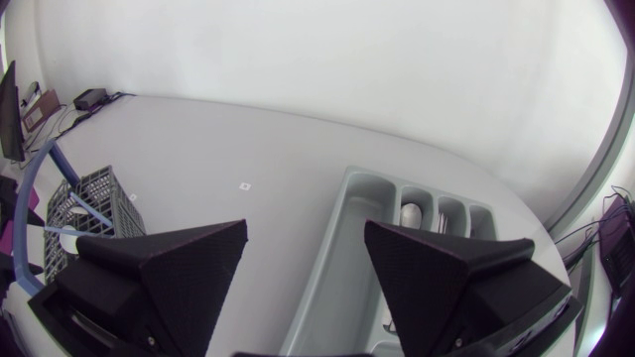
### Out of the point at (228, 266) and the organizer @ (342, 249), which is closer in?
The point at (228, 266).

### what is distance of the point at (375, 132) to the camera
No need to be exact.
54 centimeters.

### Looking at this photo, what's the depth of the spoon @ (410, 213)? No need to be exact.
33 centimeters.

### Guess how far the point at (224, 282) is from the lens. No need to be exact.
8 centimeters.

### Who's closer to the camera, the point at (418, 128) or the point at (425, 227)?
The point at (425, 227).

